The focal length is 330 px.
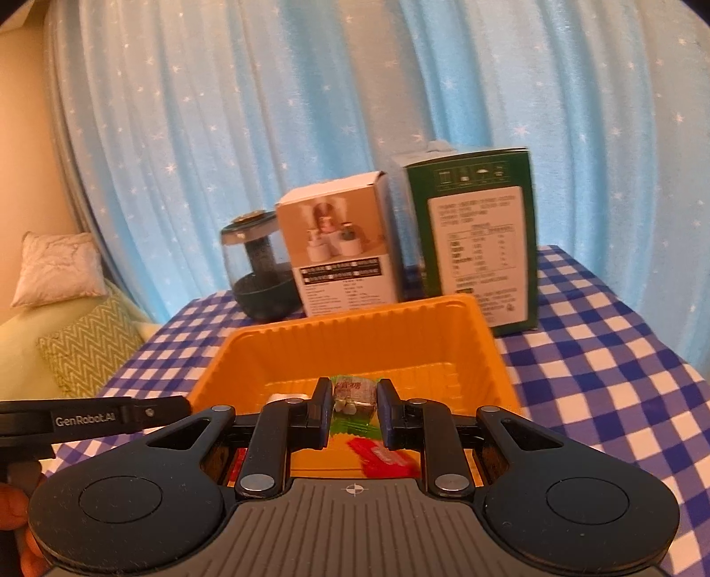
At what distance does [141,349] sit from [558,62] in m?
0.98

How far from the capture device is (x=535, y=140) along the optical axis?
468mm

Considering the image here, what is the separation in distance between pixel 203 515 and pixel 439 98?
704mm

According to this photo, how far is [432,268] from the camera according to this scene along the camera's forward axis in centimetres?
32.5

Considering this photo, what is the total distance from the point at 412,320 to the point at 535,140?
42.7cm

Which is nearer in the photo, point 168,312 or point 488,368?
point 488,368

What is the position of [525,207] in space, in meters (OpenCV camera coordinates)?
(0.168, -0.098, 0.286)

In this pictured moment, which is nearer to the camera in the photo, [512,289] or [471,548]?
[471,548]

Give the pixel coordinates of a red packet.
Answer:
[381,455]

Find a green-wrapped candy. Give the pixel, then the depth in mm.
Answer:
(353, 395), 136 mm

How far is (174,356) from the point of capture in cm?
49.0

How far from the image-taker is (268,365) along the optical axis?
1.212 feet

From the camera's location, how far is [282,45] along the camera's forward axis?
53.8cm

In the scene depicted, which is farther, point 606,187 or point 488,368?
point 606,187

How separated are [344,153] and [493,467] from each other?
742 millimetres

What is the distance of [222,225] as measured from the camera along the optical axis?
878mm

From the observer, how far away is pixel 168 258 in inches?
42.02

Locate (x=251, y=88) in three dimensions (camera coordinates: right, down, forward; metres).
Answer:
(-0.238, -0.506, 0.621)

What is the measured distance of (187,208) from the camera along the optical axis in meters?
0.87
